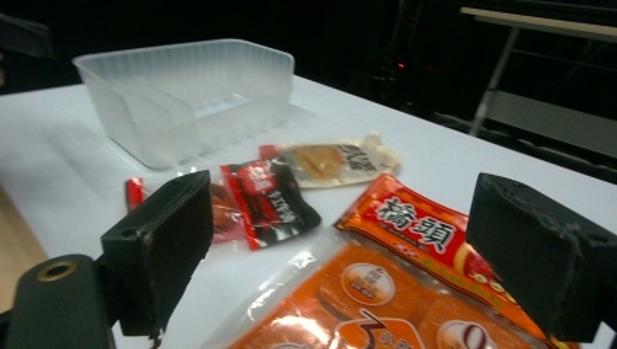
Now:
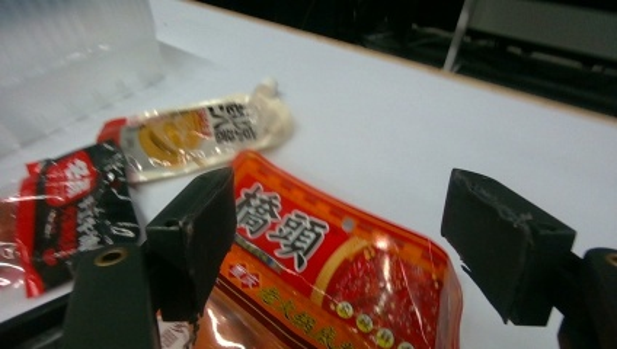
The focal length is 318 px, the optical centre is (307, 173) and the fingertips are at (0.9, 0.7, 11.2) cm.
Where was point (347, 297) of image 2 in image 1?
[480, 271]
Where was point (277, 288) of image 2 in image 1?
[430, 260]
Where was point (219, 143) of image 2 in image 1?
[353, 169]
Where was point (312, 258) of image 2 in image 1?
[447, 246]
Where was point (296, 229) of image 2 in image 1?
[430, 227]
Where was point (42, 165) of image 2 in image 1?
[230, 167]
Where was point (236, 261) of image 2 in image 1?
[396, 241]
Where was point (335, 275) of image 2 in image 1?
[467, 258]
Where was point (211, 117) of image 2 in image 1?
[342, 151]
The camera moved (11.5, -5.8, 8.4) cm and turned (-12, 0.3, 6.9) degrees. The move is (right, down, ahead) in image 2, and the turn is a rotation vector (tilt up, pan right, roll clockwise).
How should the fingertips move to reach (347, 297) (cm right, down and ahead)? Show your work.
Match in image 1: (480, 271)
Lens distortion: small
Corrected for the turn = (480, 271) rotated by (12, -0.3, -6.9) degrees = (478, 181)
Disparity in x = 478 − 347 = 131 px
Pixels from centre = 478 − 307 = 171 px
Depth = (focal length × move right − pixels from centre × move ahead) ÷ disparity = (318 × 11.5 − 171 × 8.4) ÷ 131 = (3657 − 1436.4) ÷ 131 = 2220.6 ÷ 131 = 17.0 cm
Right of the camera = (x − centre x) × depth ÷ focal length = (347 − 307) × 17.0 ÷ 318 = 2.1 cm
Down from the camera = (y − centre y) × depth ÷ focal length = (297 − 173) × 17.0 ÷ 318 = 6.6 cm
From the fingertips = (right, down, depth) − fingertips = (2.1, 6.6, 17.0) − (0.9, 0.7, 11.2) = (1.2, 5.9, 5.8) cm
Is that point where the fingertips would close? no
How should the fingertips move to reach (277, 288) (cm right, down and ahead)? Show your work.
Match in image 1: (430, 260)
Lens distortion: small
Corrected for the turn = (430, 260) rotated by (12, -0.3, -6.9) degrees = (430, 177)
Disparity in x = 430 − 277 = 153 px
Pixels from centre = 430 − 307 = 123 px
Depth = (focal length × move right − pixels from centre × move ahead) ÷ disparity = (318 × 11.5 − 123 × 8.4) ÷ 153 = (3657 − 1033.2) ÷ 153 = 2623.8 ÷ 153 = 17.1 cm
Right of the camera = (x − centre x) × depth ÷ focal length = (277 − 307) × 17.1 ÷ 318 = -1.6 cm
Down from the camera = (y − centre y) × depth ÷ focal length = (288 − 173) × 17.1 ÷ 318 = 6.2 cm
From the fingertips = (right, down, depth) − fingertips = (-1.6, 6.2, 17.1) − (0.9, 0.7, 11.2) = (-2.5, 5.5, 5.9) cm
Is that point where the fingertips would close? no
